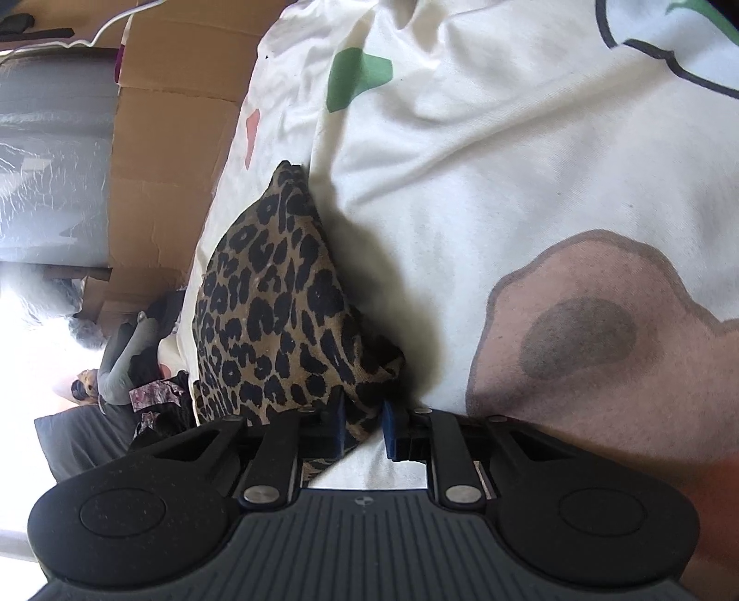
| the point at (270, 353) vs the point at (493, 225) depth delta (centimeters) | 9 |
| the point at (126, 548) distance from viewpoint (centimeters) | 4 |
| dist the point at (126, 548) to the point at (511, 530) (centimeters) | 6 |
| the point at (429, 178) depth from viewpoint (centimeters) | 13 |
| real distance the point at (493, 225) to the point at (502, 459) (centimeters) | 7 |
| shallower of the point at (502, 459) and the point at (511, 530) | point at (511, 530) |
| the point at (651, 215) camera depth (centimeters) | 7 |
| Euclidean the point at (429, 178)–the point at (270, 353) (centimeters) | 13 |
